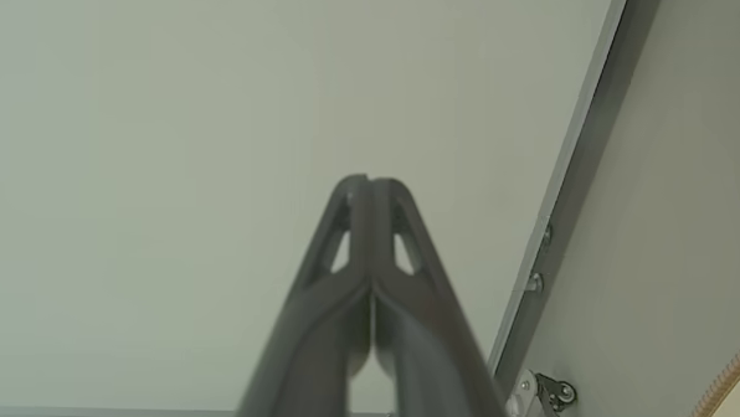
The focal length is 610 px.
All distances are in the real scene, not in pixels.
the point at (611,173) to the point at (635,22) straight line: 21.6 centimetres
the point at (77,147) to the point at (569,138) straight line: 68.2 centimetres
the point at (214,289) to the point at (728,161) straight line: 72.1 centimetres
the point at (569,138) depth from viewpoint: 87.9 centimetres
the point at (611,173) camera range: 90.1 centimetres
